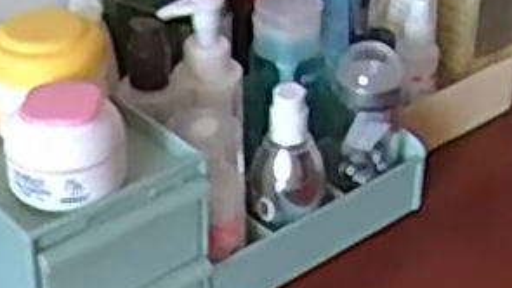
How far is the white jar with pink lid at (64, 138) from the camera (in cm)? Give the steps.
Edge pixels: (64, 81), (64, 212)
Real size ≈ 6.5 cm
Size in the image = 212 − 81 = 131 px
Focal length ≈ 1110 px
Depth = focal length × real size ÷ size in the image = 1110 × 6.5 ÷ 131 = 55.1 cm
